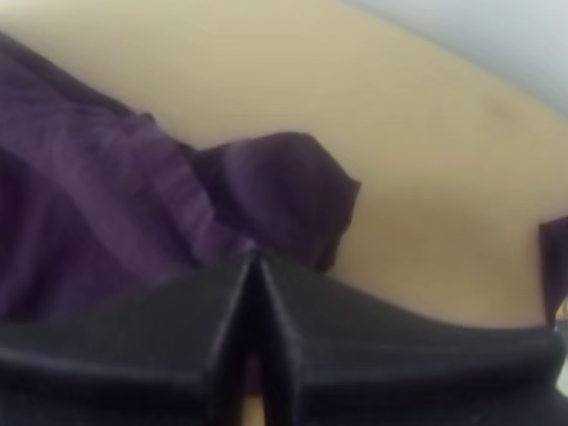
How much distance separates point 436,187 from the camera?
0.969 feet

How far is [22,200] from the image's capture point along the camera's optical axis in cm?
25.3

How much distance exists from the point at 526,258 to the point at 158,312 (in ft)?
0.945

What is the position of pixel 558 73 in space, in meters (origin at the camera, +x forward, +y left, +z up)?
(0.414, -0.317, 0.146)

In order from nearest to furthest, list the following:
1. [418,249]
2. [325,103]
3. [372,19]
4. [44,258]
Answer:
[44,258], [418,249], [325,103], [372,19]

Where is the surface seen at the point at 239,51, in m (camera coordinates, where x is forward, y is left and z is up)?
(0.331, 0.035, 0.127)

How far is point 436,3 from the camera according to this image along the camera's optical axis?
0.431 m

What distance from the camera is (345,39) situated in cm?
35.0

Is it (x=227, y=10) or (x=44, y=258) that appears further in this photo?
(x=227, y=10)

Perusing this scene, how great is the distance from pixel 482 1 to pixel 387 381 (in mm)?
478

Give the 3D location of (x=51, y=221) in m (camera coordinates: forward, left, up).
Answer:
(0.250, 0.145, -0.009)

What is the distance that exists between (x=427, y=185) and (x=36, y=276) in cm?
26.1

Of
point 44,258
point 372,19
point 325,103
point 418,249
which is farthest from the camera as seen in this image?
point 372,19

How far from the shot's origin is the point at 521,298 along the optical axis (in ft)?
0.868

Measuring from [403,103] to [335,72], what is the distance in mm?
59

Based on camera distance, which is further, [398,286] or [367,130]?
[367,130]

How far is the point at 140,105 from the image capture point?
0.300 metres

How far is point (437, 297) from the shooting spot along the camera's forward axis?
26.1 centimetres

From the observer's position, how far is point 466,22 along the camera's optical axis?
0.431 meters

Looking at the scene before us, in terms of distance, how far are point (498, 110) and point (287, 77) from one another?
18.0 centimetres

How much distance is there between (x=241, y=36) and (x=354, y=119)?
119mm

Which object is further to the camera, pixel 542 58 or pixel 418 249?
pixel 542 58

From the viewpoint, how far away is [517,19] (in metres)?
0.394
